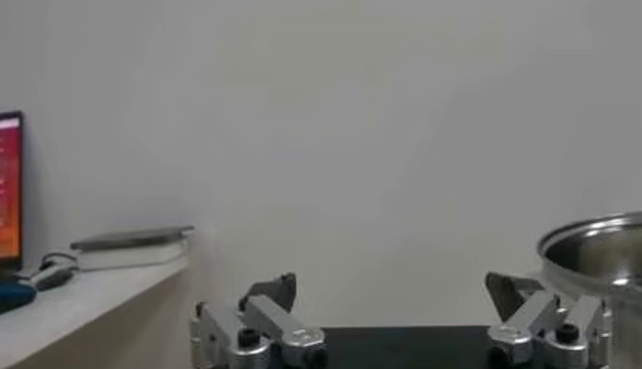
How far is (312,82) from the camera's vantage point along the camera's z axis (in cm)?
66.7

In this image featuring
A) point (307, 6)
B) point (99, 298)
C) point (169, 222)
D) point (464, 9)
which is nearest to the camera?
point (99, 298)

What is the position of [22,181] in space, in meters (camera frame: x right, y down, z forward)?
(-0.436, -0.005, 0.745)

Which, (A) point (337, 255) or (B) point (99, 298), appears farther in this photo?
(A) point (337, 255)

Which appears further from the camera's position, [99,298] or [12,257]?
[12,257]

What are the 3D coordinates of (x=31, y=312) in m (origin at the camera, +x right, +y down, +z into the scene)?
(-0.294, 0.130, 0.521)

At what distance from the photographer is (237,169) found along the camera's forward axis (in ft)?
2.30

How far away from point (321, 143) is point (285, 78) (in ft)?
0.34

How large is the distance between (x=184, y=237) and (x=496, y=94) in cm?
47.0

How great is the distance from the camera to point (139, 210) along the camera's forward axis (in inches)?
28.96

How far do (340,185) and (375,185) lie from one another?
4.9 cm

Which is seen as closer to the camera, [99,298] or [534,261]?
[99,298]

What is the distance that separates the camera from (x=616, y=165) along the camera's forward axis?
1.942 feet

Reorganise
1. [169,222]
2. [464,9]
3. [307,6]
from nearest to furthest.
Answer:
[464,9]
[307,6]
[169,222]

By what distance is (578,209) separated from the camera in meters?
0.61

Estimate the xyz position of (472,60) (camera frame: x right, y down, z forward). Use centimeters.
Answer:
(20.2, -16.6, 61.9)

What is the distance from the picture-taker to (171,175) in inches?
28.39

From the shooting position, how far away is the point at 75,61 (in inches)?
29.01

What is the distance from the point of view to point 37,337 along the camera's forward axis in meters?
0.45

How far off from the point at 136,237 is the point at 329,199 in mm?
262

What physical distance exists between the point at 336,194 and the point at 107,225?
1.147 ft

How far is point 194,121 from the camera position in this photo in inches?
27.84

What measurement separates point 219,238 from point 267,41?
0.949 feet
